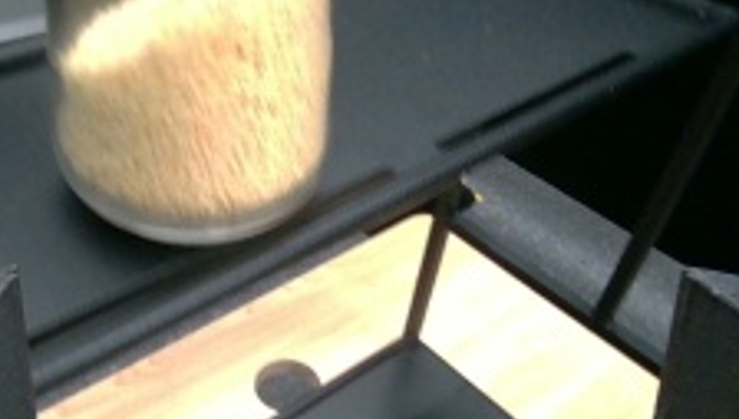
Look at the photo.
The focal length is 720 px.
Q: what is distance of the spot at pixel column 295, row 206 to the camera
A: 16.3 centimeters
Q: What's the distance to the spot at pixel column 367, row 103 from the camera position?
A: 22.3 centimeters
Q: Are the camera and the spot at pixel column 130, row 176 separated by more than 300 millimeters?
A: no
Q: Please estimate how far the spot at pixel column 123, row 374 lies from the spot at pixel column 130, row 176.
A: 34.8 centimeters
